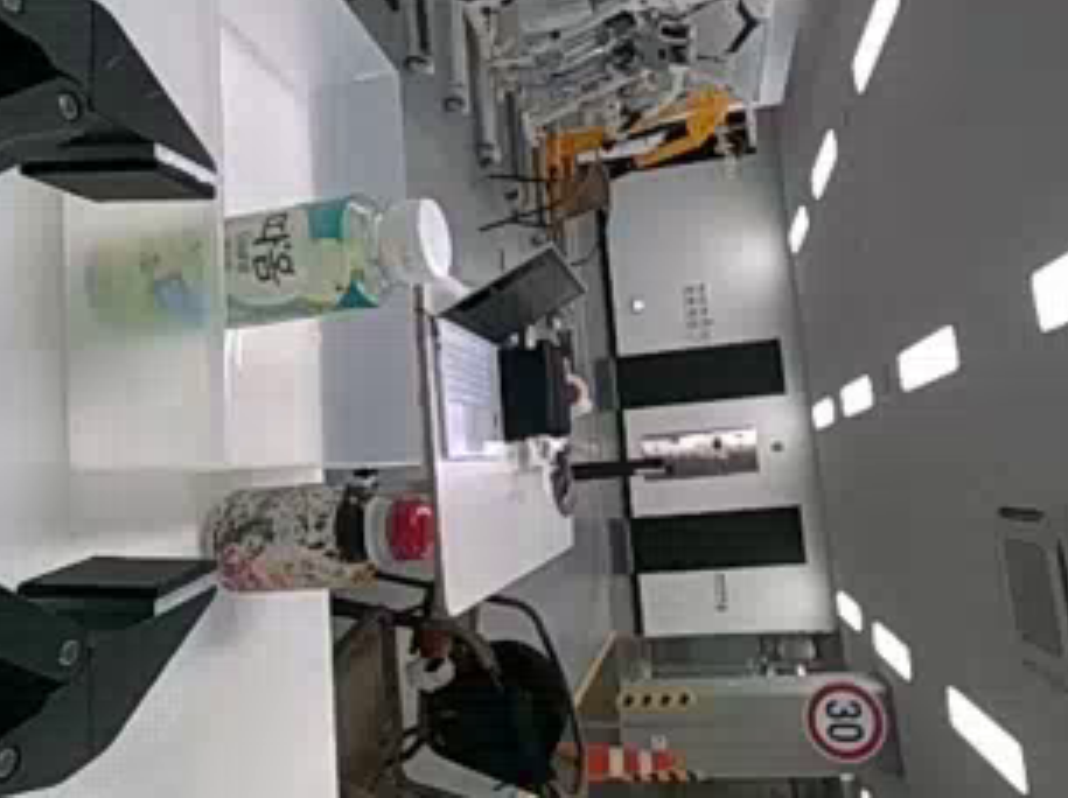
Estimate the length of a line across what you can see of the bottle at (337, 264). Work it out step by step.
Real size ≈ 5.2 cm
Opposite edges: (326, 200), (345, 311)
Size in pixels = √((345 - 326)² + (311 - 200)²) = 113 px
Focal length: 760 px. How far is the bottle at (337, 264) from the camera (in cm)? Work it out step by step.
Depth = focal length · real size / size in pixels = 760 · 5.2 / 113 = 35.0 cm
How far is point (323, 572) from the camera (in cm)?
44.4
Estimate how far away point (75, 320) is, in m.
0.372
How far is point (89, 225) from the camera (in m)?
0.372
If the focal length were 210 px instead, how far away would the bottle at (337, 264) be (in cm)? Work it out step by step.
Depth = focal length · real size / size in pixels = 210 · 5.2 / 113 = 9.7 cm
